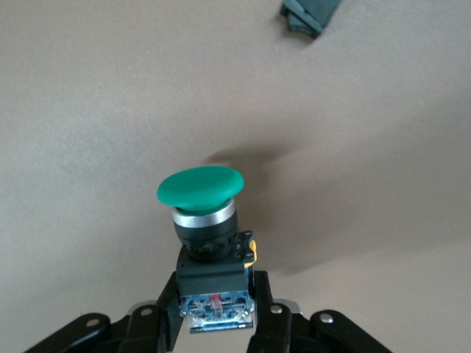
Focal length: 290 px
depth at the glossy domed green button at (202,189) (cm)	12
